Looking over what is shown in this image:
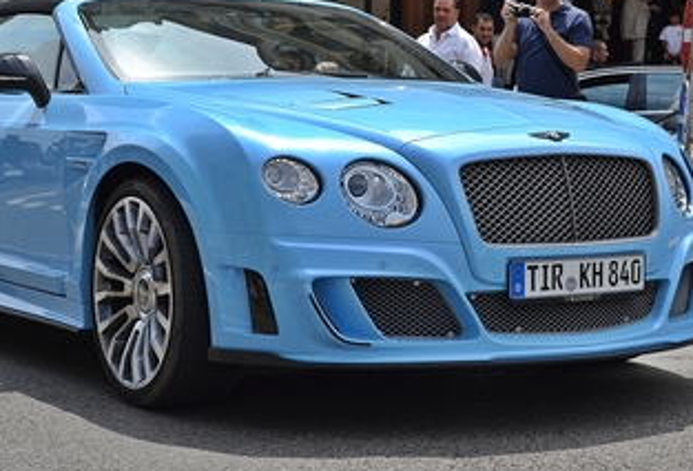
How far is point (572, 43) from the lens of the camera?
9.70 metres

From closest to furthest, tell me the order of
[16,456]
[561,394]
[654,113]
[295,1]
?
[16,456], [561,394], [295,1], [654,113]

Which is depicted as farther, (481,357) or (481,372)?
(481,372)

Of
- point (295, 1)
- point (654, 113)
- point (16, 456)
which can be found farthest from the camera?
point (654, 113)

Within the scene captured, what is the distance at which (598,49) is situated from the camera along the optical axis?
16.5 metres

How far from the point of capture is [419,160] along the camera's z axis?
5777mm

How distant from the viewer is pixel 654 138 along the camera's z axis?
21.2 feet

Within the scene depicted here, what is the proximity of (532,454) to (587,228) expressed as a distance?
0.84 meters

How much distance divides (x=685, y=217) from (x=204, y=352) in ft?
5.60

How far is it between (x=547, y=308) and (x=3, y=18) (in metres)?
3.13

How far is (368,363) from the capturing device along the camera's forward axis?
5693mm

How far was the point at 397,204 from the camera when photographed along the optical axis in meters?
5.73

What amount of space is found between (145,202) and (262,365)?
0.76 m

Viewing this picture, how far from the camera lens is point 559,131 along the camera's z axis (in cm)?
610

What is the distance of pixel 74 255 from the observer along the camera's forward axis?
6.57 meters

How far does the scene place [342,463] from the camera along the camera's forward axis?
5.43 m

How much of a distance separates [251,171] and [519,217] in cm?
85

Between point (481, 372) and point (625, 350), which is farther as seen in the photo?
point (481, 372)

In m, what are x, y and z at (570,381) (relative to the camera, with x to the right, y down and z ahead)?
(0.81, 0.53, 6.80)

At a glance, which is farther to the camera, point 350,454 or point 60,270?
point 60,270

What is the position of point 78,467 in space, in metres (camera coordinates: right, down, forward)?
(-0.76, 0.66, 5.36)

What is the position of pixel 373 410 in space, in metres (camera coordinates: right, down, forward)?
(0.09, 0.58, 6.28)

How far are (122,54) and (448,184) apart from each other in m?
1.76
